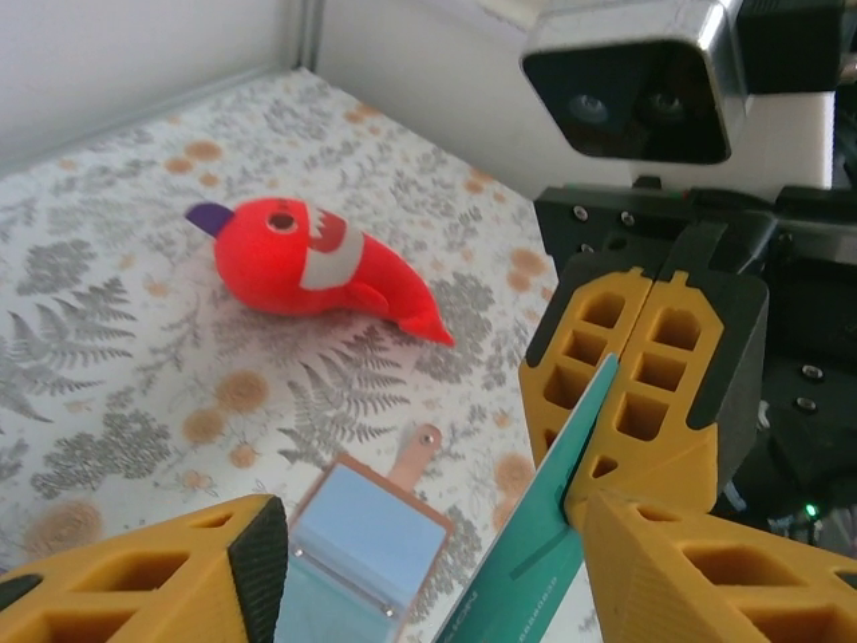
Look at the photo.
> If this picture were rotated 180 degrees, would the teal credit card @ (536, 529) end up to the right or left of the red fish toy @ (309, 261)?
Left.
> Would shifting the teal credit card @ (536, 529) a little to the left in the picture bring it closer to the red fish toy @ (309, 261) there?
Yes.
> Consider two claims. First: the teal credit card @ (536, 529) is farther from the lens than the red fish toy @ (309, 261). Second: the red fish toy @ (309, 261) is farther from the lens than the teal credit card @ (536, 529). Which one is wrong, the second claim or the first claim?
The first claim.
